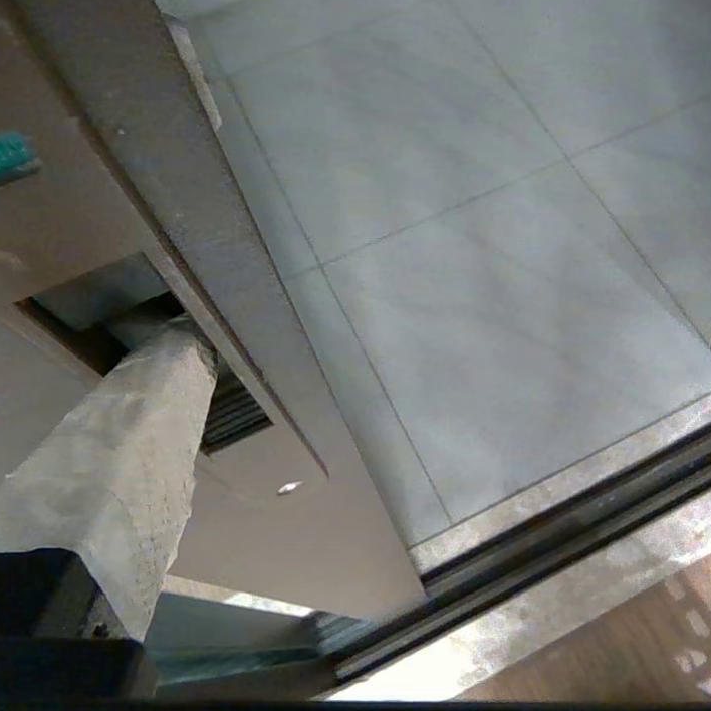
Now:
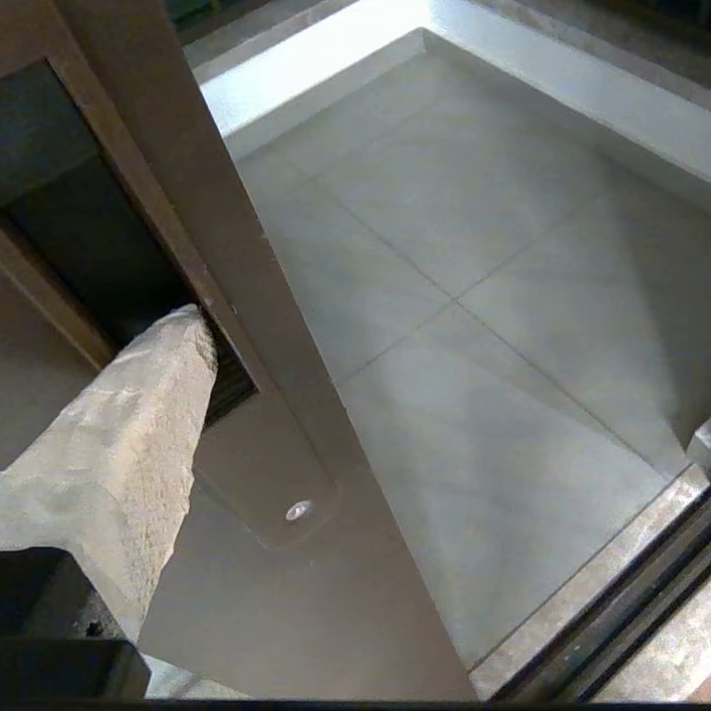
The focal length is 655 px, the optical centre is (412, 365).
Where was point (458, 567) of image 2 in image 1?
[517, 408]
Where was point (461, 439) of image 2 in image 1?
[545, 294]
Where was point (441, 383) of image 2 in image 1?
[537, 237]
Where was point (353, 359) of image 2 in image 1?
[458, 194]
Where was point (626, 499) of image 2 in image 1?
[687, 384]
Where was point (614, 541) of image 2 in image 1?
[666, 419]
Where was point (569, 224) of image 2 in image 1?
[702, 106]
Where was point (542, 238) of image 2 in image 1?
[671, 115]
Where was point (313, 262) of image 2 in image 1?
[435, 88]
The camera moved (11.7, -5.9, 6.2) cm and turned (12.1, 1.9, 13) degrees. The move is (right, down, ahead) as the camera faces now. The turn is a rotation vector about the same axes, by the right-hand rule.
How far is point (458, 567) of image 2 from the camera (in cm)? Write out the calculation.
Same point in image 1: (517, 408)
Lens distortion: small
With the camera's turn undone = (517, 408) rotated by (-12.1, -1.9, -13) degrees = (521, 526)
Parallax in x = 521 − 458 = 63 px
Pixels from centre = 521 − 412 = 109 px
Depth = (focal length × move right − pixels from centre × move ahead) ÷ parallax = (655 × 11.7 − 109 × 6.2) ÷ 63 = (7663.5 − 675.8) ÷ 63 = 6987.7 ÷ 63 = 110.9 cm
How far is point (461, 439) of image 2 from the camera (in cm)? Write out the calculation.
Same point in image 1: (545, 294)
Lens distortion: small
With the camera's turn undone = (545, 294) rotated by (-12.1, -1.9, -13) degrees = (518, 406)
Parallax in x = 518 − 461 = 57 px
Pixels from centre = 518 − 412 = 106 px
Depth = (focal length × move right − pixels from centre × move ahead) ÷ parallax = (655 × 11.7 − 106 × 6.2) ÷ 57 = (7663.5 − 657.2) ÷ 57 = 7006.3 ÷ 57 = 122.9 cm
